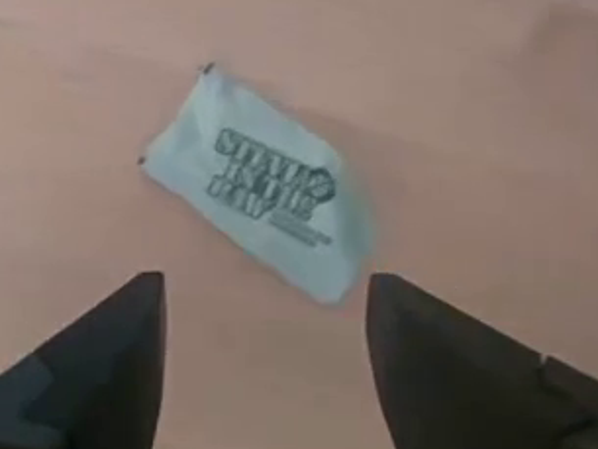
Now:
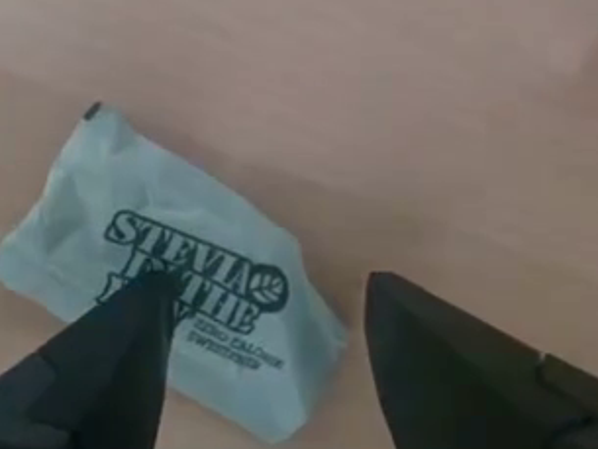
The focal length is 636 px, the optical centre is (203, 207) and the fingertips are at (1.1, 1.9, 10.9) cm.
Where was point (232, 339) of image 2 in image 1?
[297, 224]
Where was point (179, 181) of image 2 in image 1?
[261, 114]
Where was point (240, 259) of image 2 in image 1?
[301, 166]
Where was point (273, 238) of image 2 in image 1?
[323, 152]
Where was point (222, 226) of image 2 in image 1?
[289, 144]
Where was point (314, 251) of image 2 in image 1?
[352, 162]
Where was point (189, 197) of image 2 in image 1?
[267, 124]
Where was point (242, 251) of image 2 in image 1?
[302, 160]
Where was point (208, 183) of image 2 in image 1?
[279, 116]
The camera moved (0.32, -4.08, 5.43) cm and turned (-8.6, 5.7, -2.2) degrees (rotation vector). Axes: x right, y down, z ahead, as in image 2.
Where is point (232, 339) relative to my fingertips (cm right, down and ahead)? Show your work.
In image 1: (297, 224)
Lens distortion: small
Without the rotation = (297, 224) rotated by (8.6, -5.7, 2.2) degrees = (235, 131)
Disparity in y = 131 - 339 = -208 px
Pixels from centre = 131 - 207 = -76 px
Depth = (focal length * move down - pixels from centre * move ahead) / disparity = (636 * (-4.08) - (-76) * 5.43) / (-208) = (-2594.88 - (-412.68)) / (-208) = -2182.2 / (-208) = 10.5 cm
Right of the camera = (x - centre x) * depth / focal length = (232 - 203) * 10.5 / 636 = 0.5 cm
Down from the camera = (y - centre y) * depth / focal length = (339 - 207) * 10.5 / 636 = 2.2 cm
Offset = (right, down, depth) - fingertips = (0.5, 2.2, 10.5) - (1.1, 1.9, 10.9) = (-0.6, 0.3, -0.4) cm
Between the fingers? yes
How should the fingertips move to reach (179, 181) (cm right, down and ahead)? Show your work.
In image 1: (261, 114)
Lens distortion: small
Without the rotation = (261, 114) rotated by (8.6, -5.7, 2.2) degrees = (204, 15)
Disparity in y = 15 - 181 = -166 px
Pixels from centre = 15 - 207 = -192 px
Depth = (focal length * move down - pixels from centre * move ahead) / disparity = (636 * (-4.08) - (-192) * 5.43) / (-166) = (-2594.88 - (-1042.56)) / (-166) = -1552.32 / (-166) = 9.4 cm
Right of the camera = (x - centre x) * depth / focal length = (179 - 203) * 9.4 / 636 = -0.4 cm
Down from the camera = (y - centre y) * depth / focal length = (181 - 207) * 9.4 / 636 = -0.4 cm
Offset = (right, down, depth) - fingertips = (-0.4, -0.4, 9.4) - (1.1, 1.9, 10.9) = (-1.5, -2.3, -1.5) cm
Between the fingers? no
